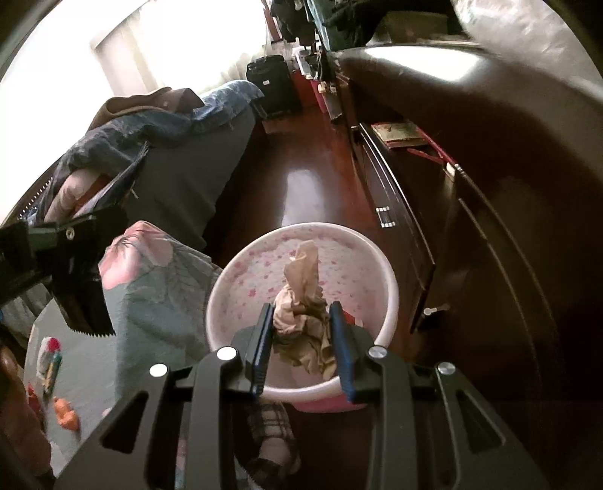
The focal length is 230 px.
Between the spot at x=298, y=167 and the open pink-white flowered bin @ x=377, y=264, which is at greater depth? spot at x=298, y=167
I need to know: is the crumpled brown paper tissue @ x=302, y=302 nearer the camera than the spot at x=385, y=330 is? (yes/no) Yes
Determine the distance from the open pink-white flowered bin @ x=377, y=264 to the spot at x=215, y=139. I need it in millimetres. 1095
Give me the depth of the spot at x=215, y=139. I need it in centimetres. 102
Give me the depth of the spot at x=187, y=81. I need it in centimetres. 207
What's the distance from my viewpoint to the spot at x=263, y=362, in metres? 0.08
